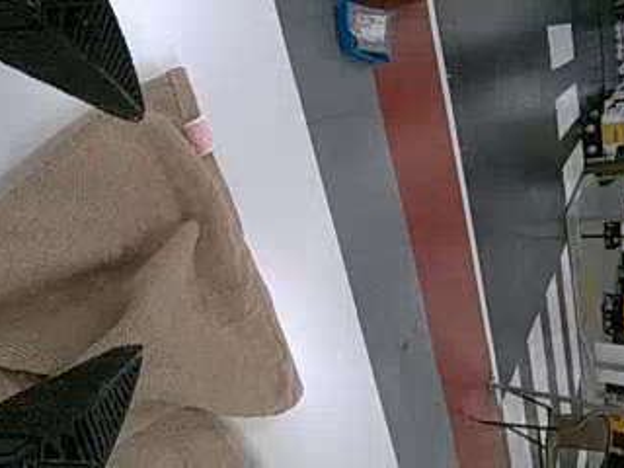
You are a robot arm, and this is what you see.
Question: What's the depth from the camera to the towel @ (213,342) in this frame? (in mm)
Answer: That's 340 mm.

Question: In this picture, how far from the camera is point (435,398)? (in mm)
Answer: Approximately 2537 mm.

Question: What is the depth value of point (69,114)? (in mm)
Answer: Point (69,114) sits about 307 mm away.

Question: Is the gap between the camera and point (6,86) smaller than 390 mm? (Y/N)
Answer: Y

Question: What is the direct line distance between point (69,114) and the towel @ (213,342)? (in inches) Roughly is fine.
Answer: Approximately 8 in.

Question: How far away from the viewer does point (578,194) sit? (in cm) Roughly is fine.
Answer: Somewhere near 658 cm.

